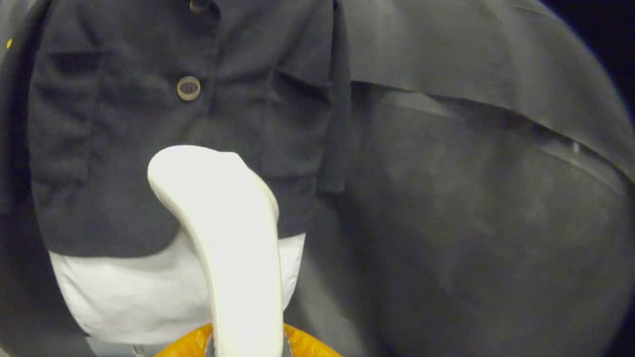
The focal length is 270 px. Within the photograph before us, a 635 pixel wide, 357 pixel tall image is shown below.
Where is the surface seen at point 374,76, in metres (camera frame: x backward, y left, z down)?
(-0.492, -0.124, -0.233)

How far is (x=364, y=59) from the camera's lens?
0.504 metres

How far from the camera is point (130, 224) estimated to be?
15.4 centimetres

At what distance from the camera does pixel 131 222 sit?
154 millimetres

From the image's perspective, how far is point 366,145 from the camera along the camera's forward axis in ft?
1.700

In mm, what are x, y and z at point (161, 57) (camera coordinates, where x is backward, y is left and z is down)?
(-154, 104, -110)

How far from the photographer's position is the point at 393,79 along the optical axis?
46.4 cm

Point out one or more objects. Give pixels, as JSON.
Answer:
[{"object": "black button-front shirt", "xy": [181, 91]}, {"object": "white mannequin torso", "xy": [131, 294]}, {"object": "white garment steamer", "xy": [230, 248]}]

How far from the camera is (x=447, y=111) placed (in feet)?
1.300

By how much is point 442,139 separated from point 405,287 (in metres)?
0.300

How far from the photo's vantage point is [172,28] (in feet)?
0.494

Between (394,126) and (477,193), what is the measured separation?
0.198 metres

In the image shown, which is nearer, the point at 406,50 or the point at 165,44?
the point at 165,44

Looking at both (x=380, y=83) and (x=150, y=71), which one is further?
(x=380, y=83)

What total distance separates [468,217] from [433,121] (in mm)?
186

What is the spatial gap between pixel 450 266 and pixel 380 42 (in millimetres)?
492

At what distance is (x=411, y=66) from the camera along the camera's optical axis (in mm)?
434

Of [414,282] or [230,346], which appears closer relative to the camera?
[230,346]
